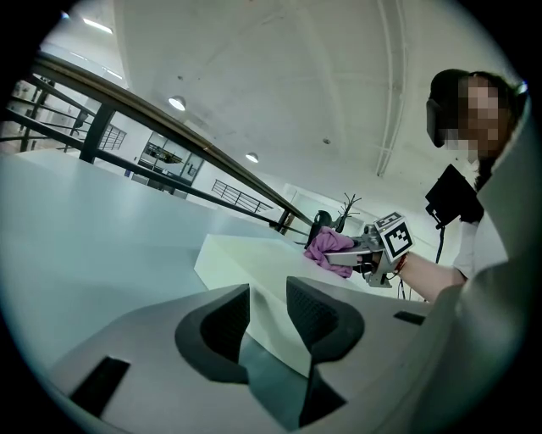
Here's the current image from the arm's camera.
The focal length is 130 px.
How much farther from the viewer is the board seen at (253, 272) than point (312, 312), in m? Roughly is fine. 0.06 meters
Estimate, in the real 3D scene, the distance from point (253, 132) to the board seen at (253, 272). Measure in m. Roughly is fine. 5.11 meters
Seen from the camera, which is farther off, point (253, 132) or the cloth seen at (331, 248)? point (253, 132)
From the camera, how far is point (363, 264), in m? Roughly is fine. 0.23 meters
Estimate how far from the lens point (166, 209) is. Measure in m. Roughly is fine. 0.28 meters
